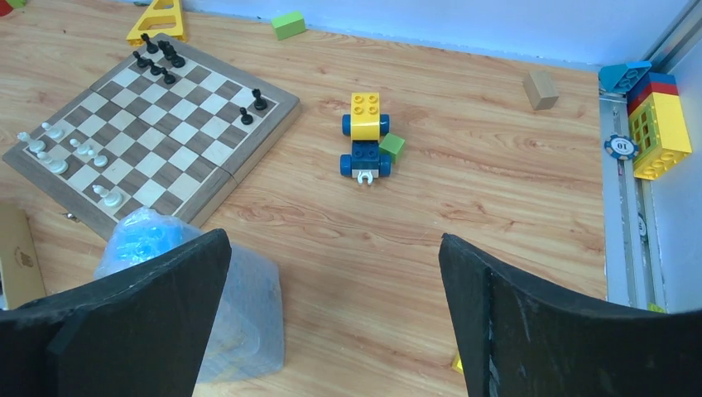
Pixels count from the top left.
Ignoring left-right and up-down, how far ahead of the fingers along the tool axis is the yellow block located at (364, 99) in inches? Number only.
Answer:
10.1
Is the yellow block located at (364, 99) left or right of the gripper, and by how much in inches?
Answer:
right: 0.9
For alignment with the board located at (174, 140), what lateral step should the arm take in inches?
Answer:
left: 8.8
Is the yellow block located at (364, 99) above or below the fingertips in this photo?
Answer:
above
